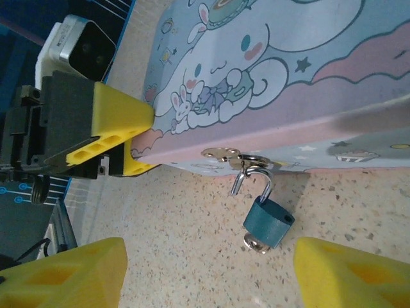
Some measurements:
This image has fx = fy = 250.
Q: Should you shift left or right to be lined up with the key at (256, 242)?
A: right
Q: How far from the camera would you say the hasp at (221, 154) is? (Unit: m) Leave out the unit.
A: 0.122
Q: In the end effector frame, what up/down move lines me up with the hasp at (221, 154)? (Unit: m) Leave out the unit. Positive means up.
A: 0.019
